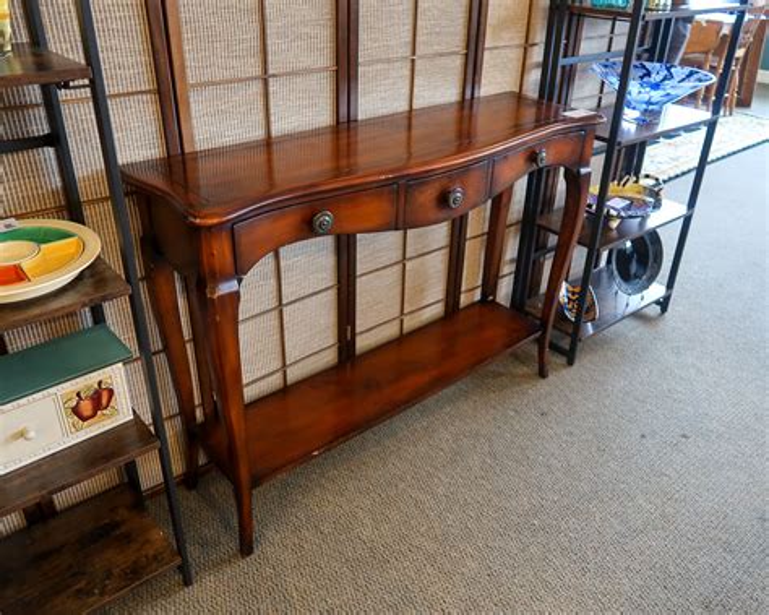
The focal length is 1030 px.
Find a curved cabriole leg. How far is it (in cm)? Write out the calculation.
Position in the image: (226, 367)
Edges: (213, 231), (249, 552)
Size in the image = √((249 − 213)² + (552 − 231)²) = 323 px
Physical size ≈ 75.4 cm
Depth = focal length × physical size ÷ size in the image = 1030 × 75.4 ÷ 323 = 240.4 cm
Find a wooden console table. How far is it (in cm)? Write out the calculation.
Position in the image: (344, 202)
Edges: (172, 374), (591, 114)
Size in the image = √((591 − 172)² + (374 − 114)²) = 493 px
Physical size ≈ 126.8 cm
Depth = focal length × physical size ÷ size in the image = 1030 × 126.8 ÷ 493 = 264.9 cm
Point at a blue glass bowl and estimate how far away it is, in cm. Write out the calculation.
Position in the image: (653, 86)
Edges: (596, 73), (714, 80)
Size in the image = √((714 − 596)² + (80 − 73)²) = 118 px
Physical size ≈ 38.6 cm
Depth = focal length × physical size ÷ size in the image = 1030 × 38.6 ÷ 118 = 336.9 cm
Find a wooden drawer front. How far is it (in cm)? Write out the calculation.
Position in the image: (313, 223)
Edges: (236, 244), (396, 200)
Size in the image = √((396 − 236)² + (244 − 200)²) = 166 px
Physical size ≈ 39.5 cm
Depth = focal length × physical size ÷ size in the image = 1030 × 39.5 ÷ 166 = 245.1 cm
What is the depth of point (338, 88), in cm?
279.5
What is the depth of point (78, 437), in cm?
238.4
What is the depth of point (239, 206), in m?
2.291
